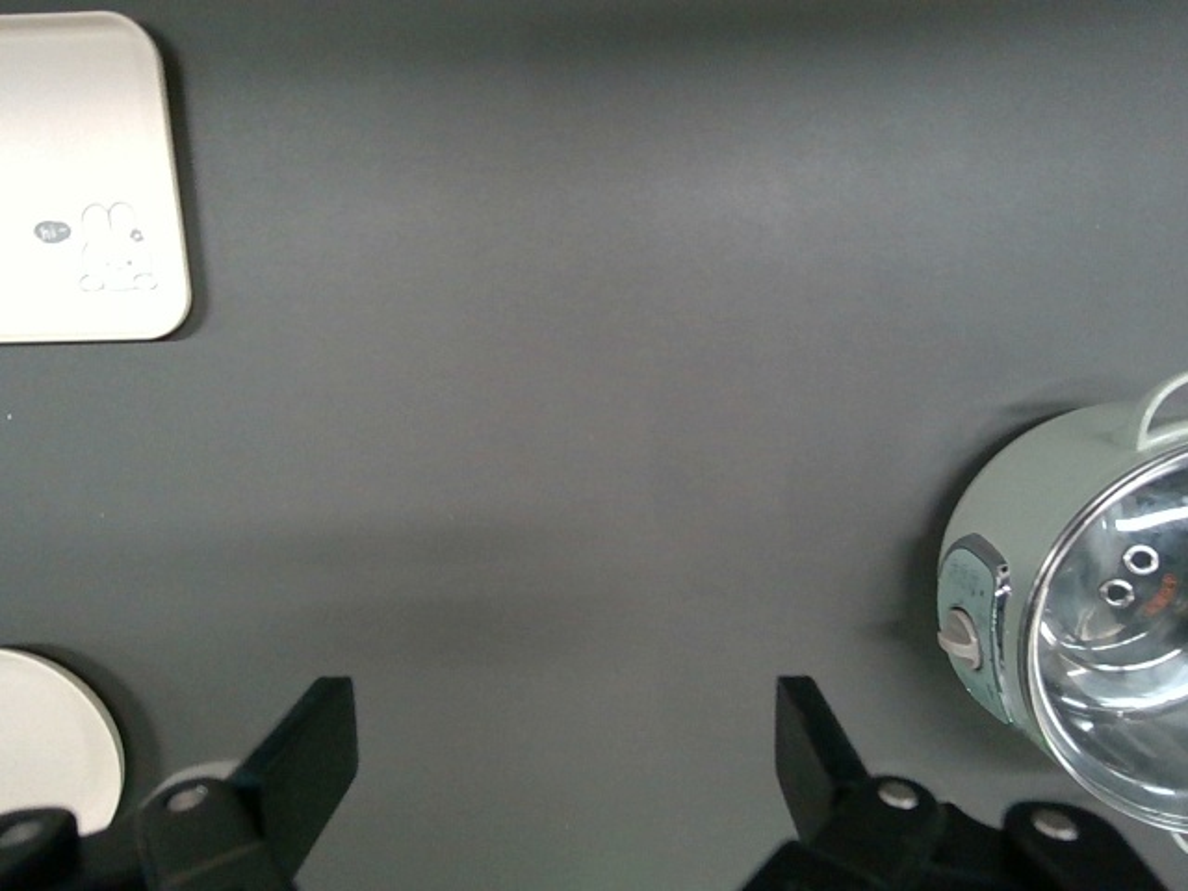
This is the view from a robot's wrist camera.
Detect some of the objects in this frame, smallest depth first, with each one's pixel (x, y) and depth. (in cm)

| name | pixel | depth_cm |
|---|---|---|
| green electric cooking pot | [1062, 602] | 50.8 |
| beige rectangular tray | [93, 247] | 52.6 |
| white round lid | [60, 747] | 59.8 |

